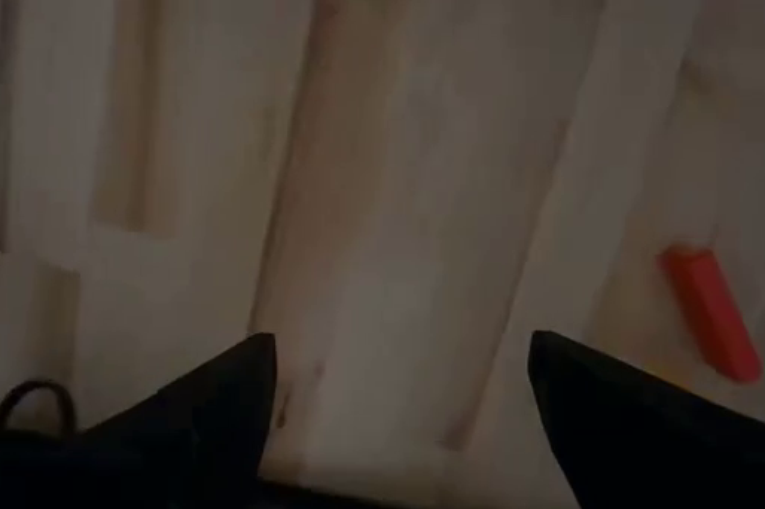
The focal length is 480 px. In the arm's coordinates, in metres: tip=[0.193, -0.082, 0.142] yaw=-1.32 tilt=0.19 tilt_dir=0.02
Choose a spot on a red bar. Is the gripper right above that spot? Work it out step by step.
Red bar: pixel (710, 311)
Going straight down, the gripper lands at: (369, 263)
Gap right in the image ≈ 0.172 m
Gap up in the image ≈ -0.023 m
Image right, in the arm's axes = (cos(yaw), sin(yaw)) = (cos(-1.32), sin(-1.32)) = (0.248, -0.969)
Image up, in the arm's axes = (-sin(yaw), cos(yaw)) = (0.969, 0.248)
Move = gap right × image right + gap up × image up = 0.172 × (0.248, -0.969) + (-0.023) × (0.969, 0.248) = (0.020, -0.172) m
New position = tip + move = (0.193, -0.082) + (0.020, -0.172) = (0.213, -0.254) m
Distance to move = √(0.020² + (-0.172)²) = 0.173 m
Lined up (within 0.02 m)? 0.173 ≥ 0.02, so no
